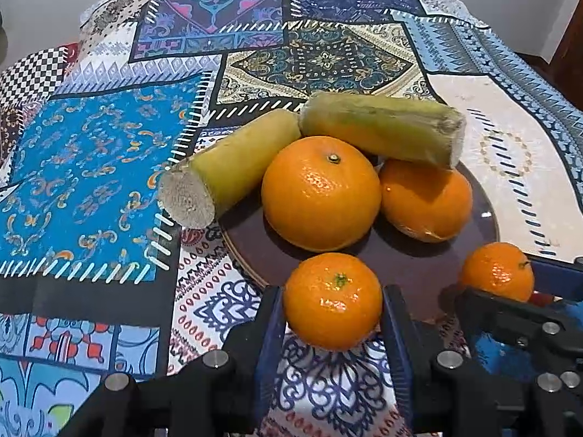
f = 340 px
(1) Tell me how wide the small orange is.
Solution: 1.3 in
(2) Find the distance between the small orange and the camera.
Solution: 4.0 in
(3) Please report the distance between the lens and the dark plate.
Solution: 8.1 in
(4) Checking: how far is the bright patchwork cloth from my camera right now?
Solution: 8.2 in
